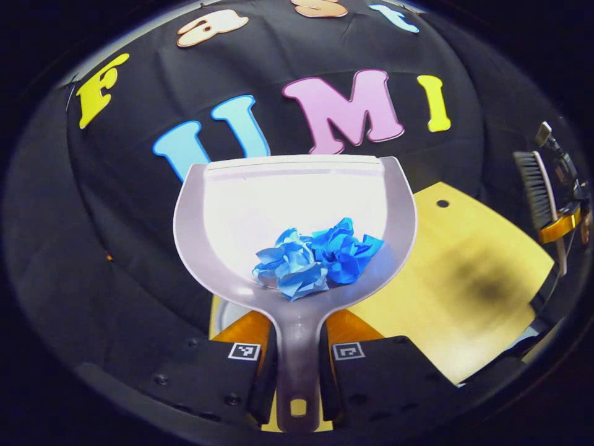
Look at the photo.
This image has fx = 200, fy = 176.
From this vantage point, how far off is the surface at (x=350, y=327)?
3.6 in
From this vantage point, how far off is the surface at (x=219, y=350)?
2.5 in
From this vantage point, how far off is the surface at (x=241, y=345)?
2.7 in
From this vantage point, how far off is the surface at (x=271, y=342)?
3.3 in
From this vantage point, how far off is the surface at (x=357, y=218)?
6.2 in
From this vantage point, how far off is the surface at (x=229, y=351)?
2.5 in
What depth does the camera see the surface at (x=367, y=330) at?
3.4 in
How long would a straight line from the surface at (x=241, y=345) to the surface at (x=219, y=350) be?
0.4 in
